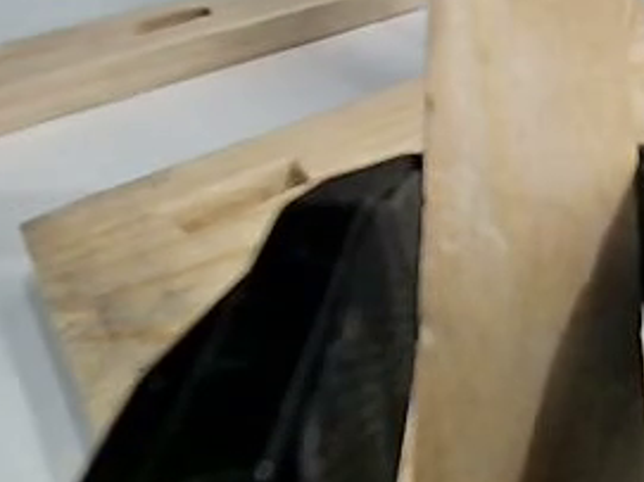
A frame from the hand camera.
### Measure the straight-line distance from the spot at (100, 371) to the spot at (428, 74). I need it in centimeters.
About 11.9 centimeters

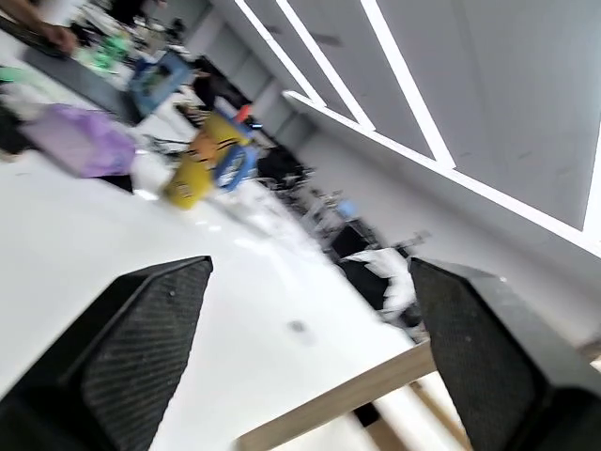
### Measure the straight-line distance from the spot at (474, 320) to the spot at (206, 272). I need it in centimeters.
About 7.8 centimeters

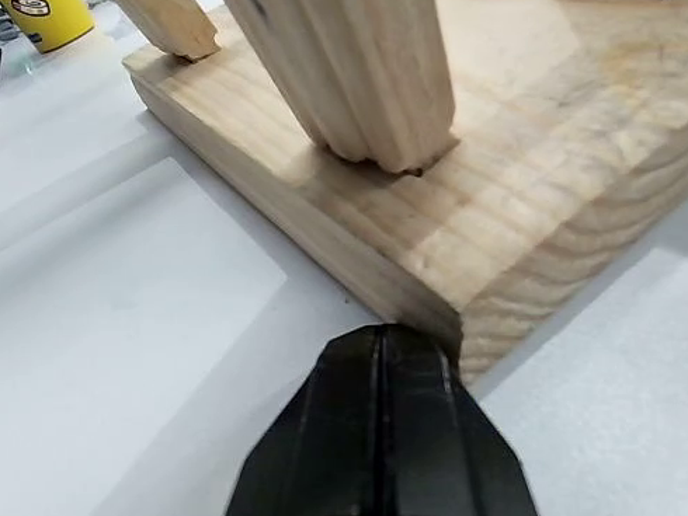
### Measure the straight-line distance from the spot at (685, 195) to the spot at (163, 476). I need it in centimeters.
About 14.0 centimeters

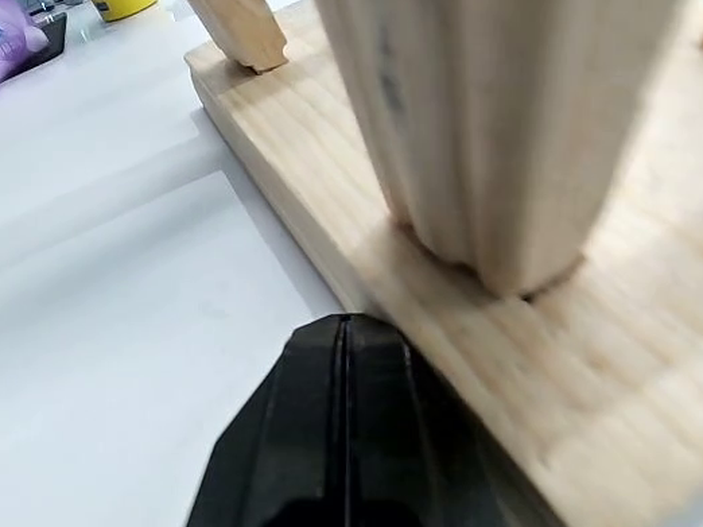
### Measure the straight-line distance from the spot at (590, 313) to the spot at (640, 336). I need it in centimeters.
About 0.8 centimeters

